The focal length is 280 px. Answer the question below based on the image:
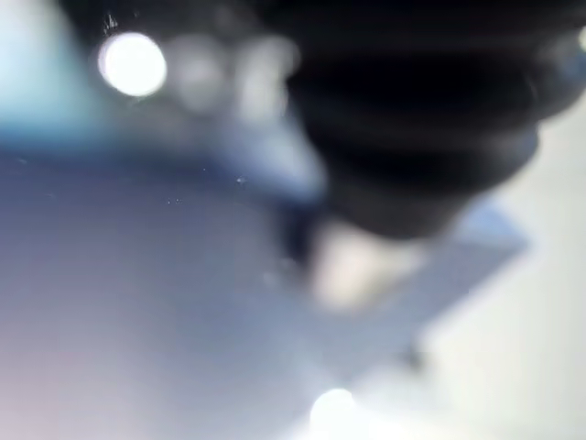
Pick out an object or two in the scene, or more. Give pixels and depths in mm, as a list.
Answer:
- folder (138, 274): 145 mm

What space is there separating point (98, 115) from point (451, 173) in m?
0.10

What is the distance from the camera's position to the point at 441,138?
5.4 cm

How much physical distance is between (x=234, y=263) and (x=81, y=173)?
5.1 cm

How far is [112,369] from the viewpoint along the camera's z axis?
7.6 centimetres

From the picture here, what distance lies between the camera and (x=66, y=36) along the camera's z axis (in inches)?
2.87

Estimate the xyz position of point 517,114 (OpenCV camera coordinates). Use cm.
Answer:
(4.8, -2.5, 6.1)

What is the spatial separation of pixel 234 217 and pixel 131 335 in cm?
4.6

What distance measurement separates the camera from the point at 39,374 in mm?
74

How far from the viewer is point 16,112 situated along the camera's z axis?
69 millimetres

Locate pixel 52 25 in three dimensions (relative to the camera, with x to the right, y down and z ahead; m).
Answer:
(-0.064, -0.052, 0.071)

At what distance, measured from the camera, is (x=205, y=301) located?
92 mm

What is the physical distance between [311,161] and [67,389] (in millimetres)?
83

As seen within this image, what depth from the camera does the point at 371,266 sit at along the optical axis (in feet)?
0.30

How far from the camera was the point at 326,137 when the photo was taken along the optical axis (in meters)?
0.06
